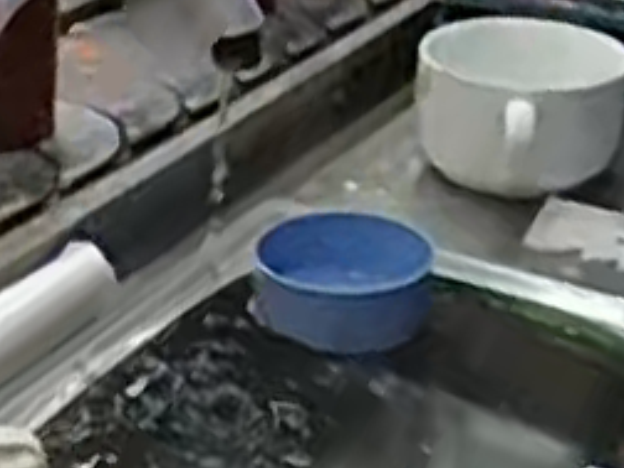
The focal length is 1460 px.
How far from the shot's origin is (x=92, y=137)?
1038 mm

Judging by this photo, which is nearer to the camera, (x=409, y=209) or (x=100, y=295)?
(x=100, y=295)

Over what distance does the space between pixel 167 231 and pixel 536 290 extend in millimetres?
236

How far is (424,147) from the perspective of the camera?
3.553ft

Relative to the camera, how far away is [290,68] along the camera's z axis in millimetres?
1207

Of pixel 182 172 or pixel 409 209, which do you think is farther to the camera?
pixel 409 209

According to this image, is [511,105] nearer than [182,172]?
No

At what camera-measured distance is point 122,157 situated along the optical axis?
3.277 feet

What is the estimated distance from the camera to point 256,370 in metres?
0.849

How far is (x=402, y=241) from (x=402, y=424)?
0.139 meters

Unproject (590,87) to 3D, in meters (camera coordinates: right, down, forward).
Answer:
(0.198, -0.105, 1.077)

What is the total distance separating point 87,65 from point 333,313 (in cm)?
40.5

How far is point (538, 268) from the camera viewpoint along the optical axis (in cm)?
96.3

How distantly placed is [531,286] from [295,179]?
29.4 cm

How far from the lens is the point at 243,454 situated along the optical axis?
78.1 centimetres

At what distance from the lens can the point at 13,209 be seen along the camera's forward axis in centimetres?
94.2

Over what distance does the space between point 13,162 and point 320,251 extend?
0.747ft

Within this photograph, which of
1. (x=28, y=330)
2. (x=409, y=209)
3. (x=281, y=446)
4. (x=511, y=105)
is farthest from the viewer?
(x=409, y=209)

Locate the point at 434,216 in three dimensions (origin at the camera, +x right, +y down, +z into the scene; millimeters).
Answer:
(91, -13, 1119)

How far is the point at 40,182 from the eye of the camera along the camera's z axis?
99.6 cm

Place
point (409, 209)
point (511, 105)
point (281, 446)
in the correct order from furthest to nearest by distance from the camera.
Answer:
point (409, 209) → point (511, 105) → point (281, 446)

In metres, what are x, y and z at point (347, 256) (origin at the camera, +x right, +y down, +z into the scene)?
(0.023, 0.014, 0.951)

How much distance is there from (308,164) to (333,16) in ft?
0.730
